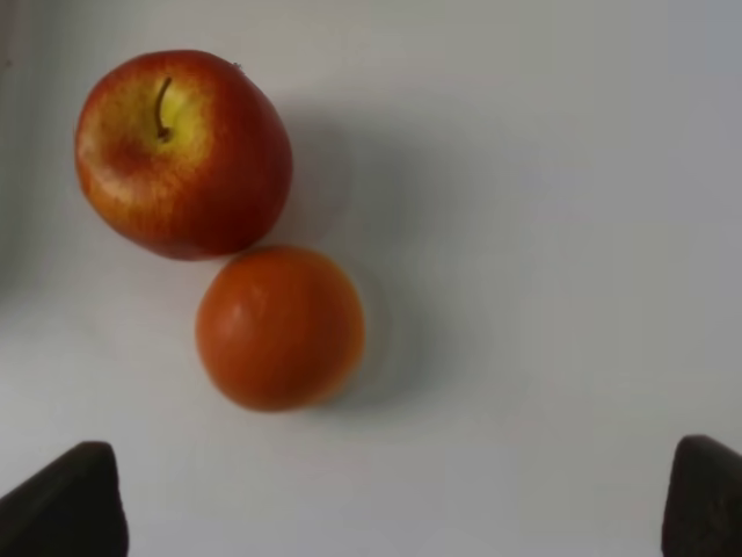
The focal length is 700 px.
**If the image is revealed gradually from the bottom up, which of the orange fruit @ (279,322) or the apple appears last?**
the apple

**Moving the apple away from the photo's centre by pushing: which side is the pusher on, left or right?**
right

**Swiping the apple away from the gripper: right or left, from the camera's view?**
left

